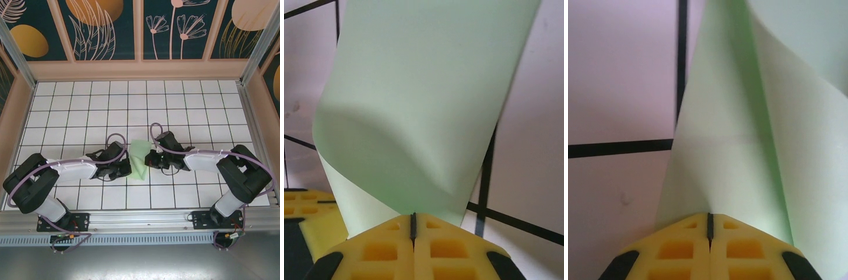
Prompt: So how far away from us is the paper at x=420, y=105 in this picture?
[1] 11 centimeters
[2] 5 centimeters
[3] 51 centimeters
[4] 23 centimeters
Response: [1]

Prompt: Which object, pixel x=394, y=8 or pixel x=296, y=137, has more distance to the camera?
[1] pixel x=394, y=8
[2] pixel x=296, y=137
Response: [2]

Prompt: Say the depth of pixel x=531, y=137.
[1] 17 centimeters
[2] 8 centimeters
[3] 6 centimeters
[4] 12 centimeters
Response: [2]

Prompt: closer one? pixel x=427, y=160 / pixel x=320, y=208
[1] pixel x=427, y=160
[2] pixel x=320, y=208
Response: [1]

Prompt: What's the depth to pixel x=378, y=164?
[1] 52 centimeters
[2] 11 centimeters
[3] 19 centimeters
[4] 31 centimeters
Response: [2]

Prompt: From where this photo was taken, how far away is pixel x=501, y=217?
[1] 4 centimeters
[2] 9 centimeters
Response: [2]

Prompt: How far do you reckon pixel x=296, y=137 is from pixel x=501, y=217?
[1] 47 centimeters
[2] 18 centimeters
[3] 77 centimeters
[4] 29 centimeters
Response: [2]

